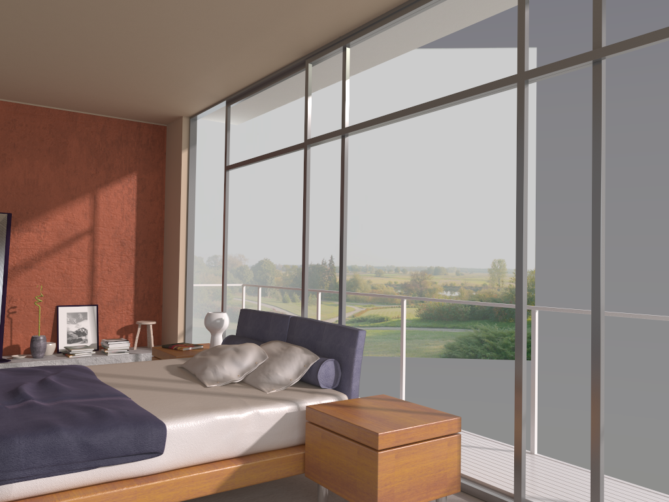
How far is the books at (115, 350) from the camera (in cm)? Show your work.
Opposite edges: (104, 351), (129, 349)
Actual size: about 28.8 cm
Size in pixels = sqrt((129 - 104)^2 + (351 - 349)^2) = 25 px
Focal length: about 580 px
Depth = focal length * actual size / size in pixels = 580 * 28.8 / 25 = 668.2 cm
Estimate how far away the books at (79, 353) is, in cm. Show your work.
Opposite edges: (64, 354), (95, 351)
Actual size: about 36.4 cm
Size in pixels = sqrt((95 - 64)^2 + (354 - 351)^2) = 31 px
Depth = focal length * actual size / size in pixels = 580 * 36.4 / 31 = 681.0 cm
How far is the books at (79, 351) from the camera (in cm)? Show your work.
Opposite edges: (68, 351), (93, 351)
Actual size: about 29.5 cm
Size in pixels = 93 - 68 = 25 px
Depth = focal length * actual size / size in pixels = 580 * 29.5 / 25 = 684.4 cm
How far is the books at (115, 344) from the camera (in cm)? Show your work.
Opposite edges: (100, 344), (129, 344)
Actual size: about 34.6 cm
Size in pixels = 129 - 100 = 29 px
Depth = focal length * actual size / size in pixels = 580 * 34.6 / 29 = 692.0 cm
